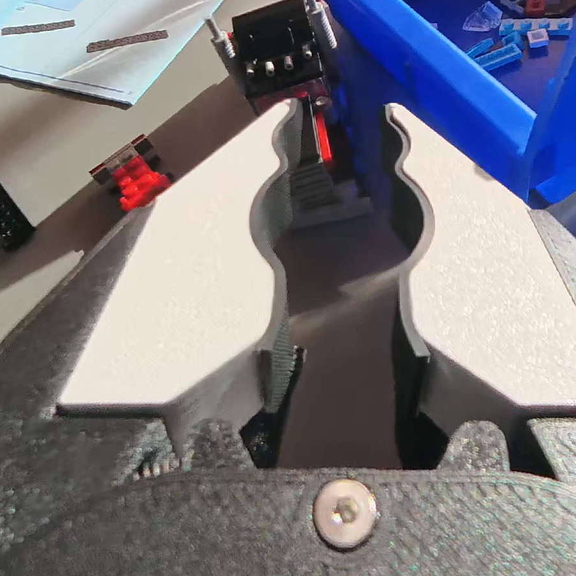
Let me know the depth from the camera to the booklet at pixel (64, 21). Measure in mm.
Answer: Around 366 mm
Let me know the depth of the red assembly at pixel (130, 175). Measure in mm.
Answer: Around 251 mm
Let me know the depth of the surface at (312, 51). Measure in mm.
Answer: Around 187 mm
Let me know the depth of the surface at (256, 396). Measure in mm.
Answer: Around 79 mm
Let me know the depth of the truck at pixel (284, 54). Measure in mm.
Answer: Around 190 mm
